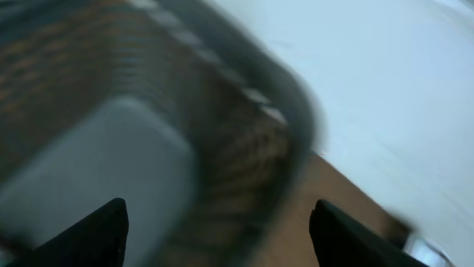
Find: distance between gripper tips and the grey basket at pixel x=224, y=94. (in inches) Round it. Return JSON.
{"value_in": 10}
